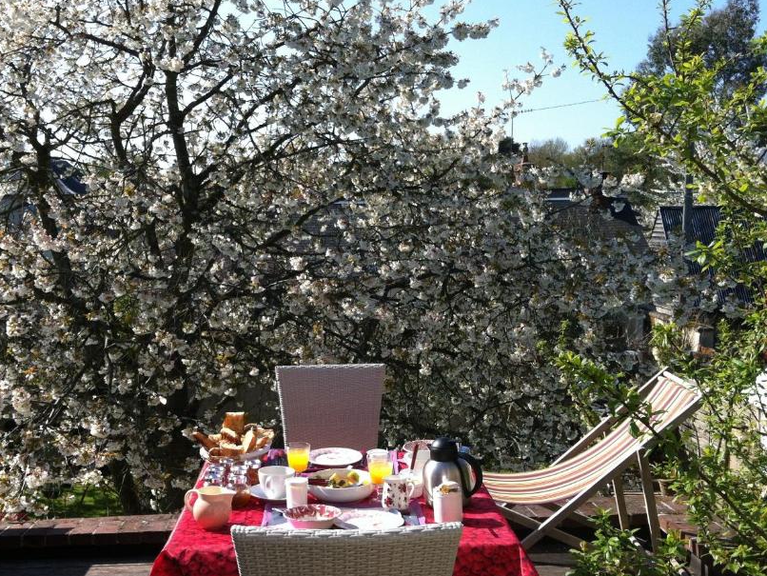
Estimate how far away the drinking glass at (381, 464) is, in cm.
284.4
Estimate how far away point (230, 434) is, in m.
3.21
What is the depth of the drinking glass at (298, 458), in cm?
296.9
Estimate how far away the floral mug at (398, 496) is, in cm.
259.8
